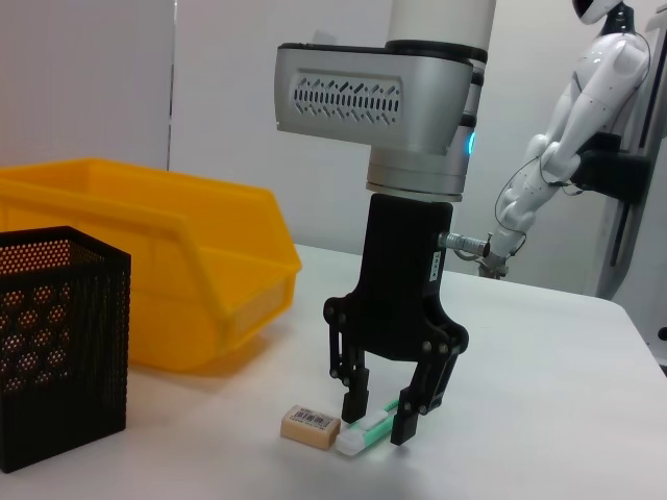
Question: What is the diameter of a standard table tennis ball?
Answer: 40 mm

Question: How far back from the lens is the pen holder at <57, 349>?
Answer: 13 inches

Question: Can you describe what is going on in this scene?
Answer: A robot arm with a black gripper is reaching down to a small green and white object on a white table. A small tan block with a barcode lies beside it, and a yellow bin and a black mesh container stand on the left. Another white robot arm is visible in the background.

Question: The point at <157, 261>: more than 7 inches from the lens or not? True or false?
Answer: true

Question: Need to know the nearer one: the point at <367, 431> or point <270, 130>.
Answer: the point at <367, 431>

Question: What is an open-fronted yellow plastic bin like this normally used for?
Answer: It is normally used for storing and sorting small parts or items.

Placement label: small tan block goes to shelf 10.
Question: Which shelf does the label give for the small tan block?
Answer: Shelf 10

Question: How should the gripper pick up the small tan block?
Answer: Gently, by its sides

